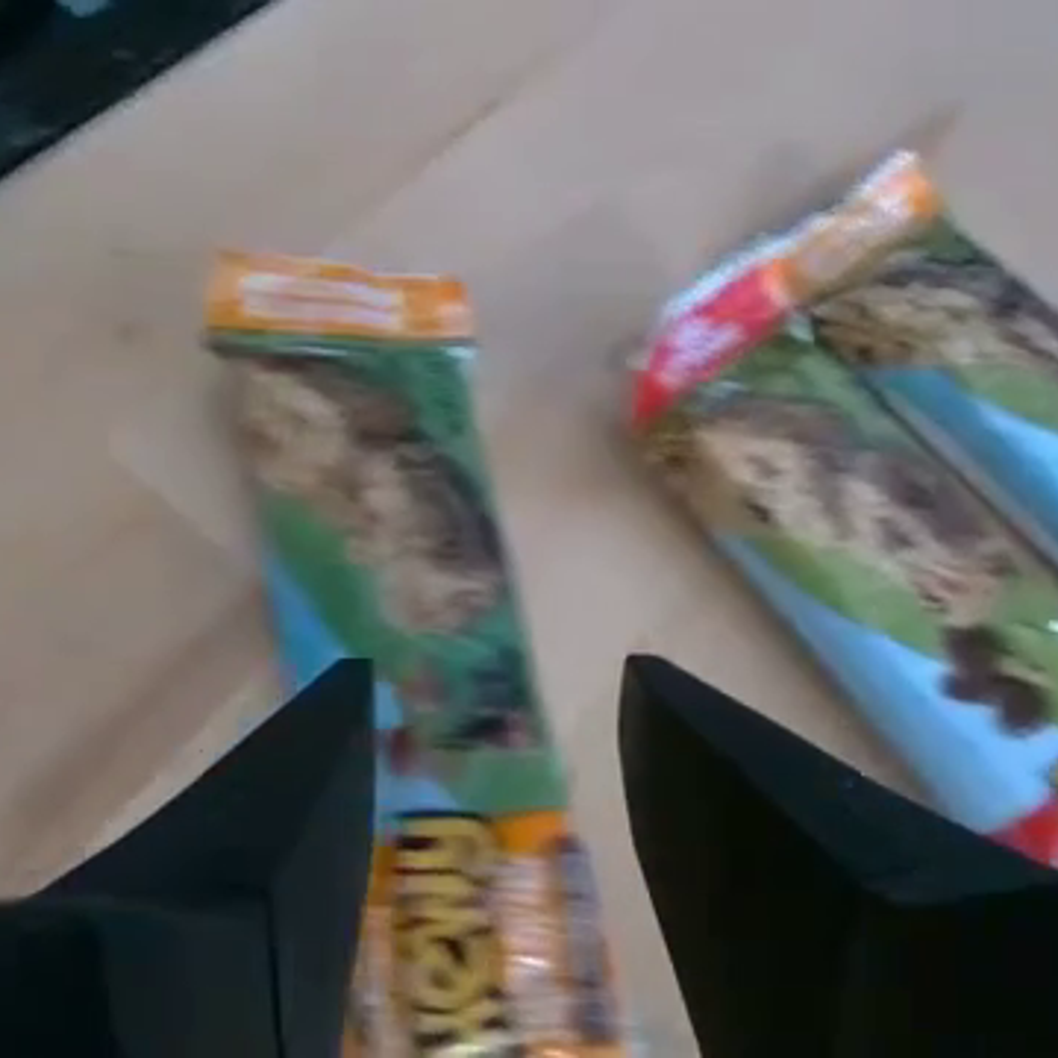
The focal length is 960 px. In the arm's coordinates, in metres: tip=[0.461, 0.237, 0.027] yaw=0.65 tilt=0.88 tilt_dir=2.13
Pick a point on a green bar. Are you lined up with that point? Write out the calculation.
Green bar: pixel (398, 574)
Spot straight below the gripper: (478, 730)
Offset right in the picture ≈ -0.011 m
Offset up in the picture ≈ 0.021 m
Picture right, in the arm's axes = (cos(yaw), sin(yaw)) = (cos(0.65), sin(0.65)) = (0.796, 0.605)
Picture up, in the arm's axes = (-sin(yaw), cos(yaw)) = (-0.605, 0.796)
Move = offset right × picture right + offset up × picture up = -0.011 × (0.796, 0.605) + 0.021 × (-0.605, 0.796) = (-0.021, 0.010) m
Goal = tip + move = (0.461, 0.237) + (-0.021, 0.010) = (0.440, 0.247) m
Distance to move = √((-0.021)² + 0.010²) = 0.023 m
Lined up (within 0.02 m)? 0.023 ≥ 0.02, so no
